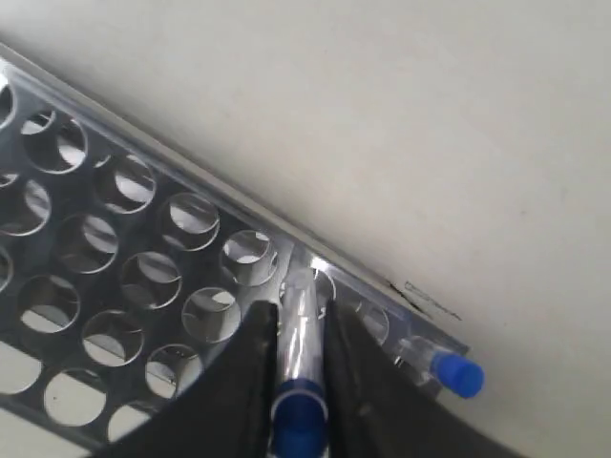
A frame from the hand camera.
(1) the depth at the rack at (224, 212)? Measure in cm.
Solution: 17.2 centimetres
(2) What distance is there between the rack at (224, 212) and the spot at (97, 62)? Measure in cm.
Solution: 12.2 centimetres
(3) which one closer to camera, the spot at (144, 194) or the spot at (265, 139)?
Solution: The spot at (144, 194)
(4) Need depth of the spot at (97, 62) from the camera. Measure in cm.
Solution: 23.6 centimetres
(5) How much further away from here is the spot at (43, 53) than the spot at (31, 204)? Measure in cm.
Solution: 6.7 centimetres
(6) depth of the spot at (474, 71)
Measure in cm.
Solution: 26.0 centimetres
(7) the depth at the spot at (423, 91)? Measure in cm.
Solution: 25.8 centimetres
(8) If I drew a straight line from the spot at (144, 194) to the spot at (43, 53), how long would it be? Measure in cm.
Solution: 11.8 centimetres
